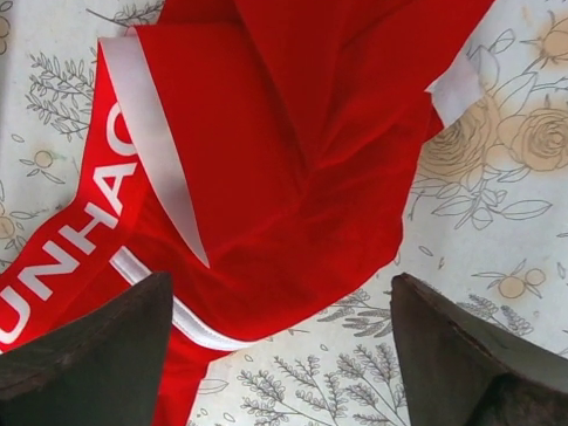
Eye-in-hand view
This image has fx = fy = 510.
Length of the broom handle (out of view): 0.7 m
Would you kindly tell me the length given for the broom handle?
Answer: The broom handle's length is given as 0.7 m.
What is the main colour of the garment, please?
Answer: Bright red.
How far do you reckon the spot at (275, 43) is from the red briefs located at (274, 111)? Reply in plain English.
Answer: 0.9 inches
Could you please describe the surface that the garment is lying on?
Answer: A pale cloth-like surface with a floral pattern.
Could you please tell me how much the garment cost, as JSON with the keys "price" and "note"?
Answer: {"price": null, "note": "The price can't be told from the photo."}
